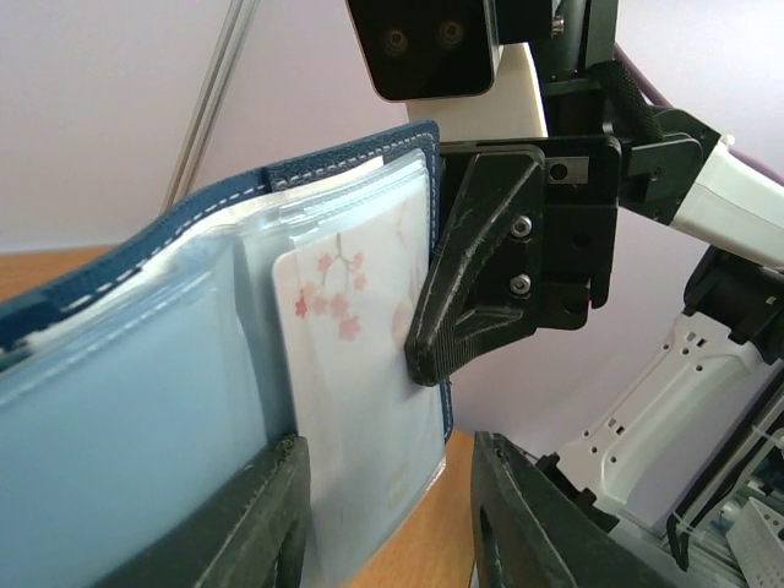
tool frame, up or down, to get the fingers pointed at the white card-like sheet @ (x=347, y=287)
up
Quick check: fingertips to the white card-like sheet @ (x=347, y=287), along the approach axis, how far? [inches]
0.5
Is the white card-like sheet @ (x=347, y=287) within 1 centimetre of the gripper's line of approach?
Nope.
